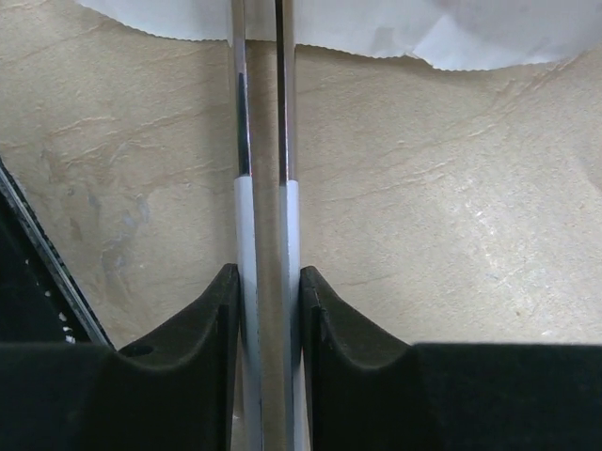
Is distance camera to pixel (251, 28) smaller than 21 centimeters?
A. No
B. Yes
B. Yes
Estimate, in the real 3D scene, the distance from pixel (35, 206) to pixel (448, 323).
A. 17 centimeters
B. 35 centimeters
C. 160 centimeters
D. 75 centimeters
A. 17 centimeters
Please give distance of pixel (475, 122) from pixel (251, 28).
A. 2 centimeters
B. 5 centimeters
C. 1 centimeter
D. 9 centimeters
D. 9 centimeters
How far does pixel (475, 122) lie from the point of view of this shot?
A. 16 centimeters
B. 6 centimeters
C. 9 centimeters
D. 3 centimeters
A. 16 centimeters
